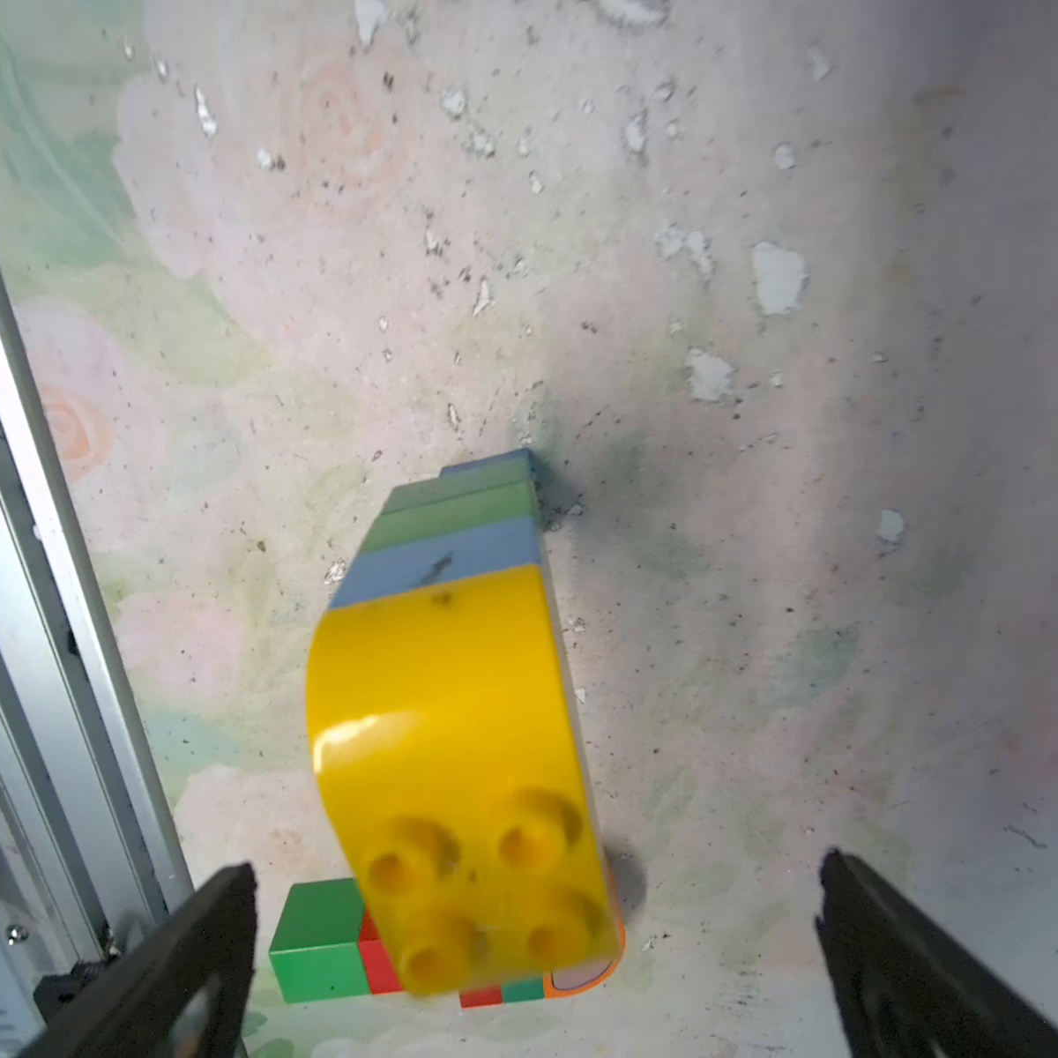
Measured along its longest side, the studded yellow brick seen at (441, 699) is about two inches.
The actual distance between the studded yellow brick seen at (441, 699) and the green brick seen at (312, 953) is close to ten inches.
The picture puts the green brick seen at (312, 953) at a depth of ten inches.
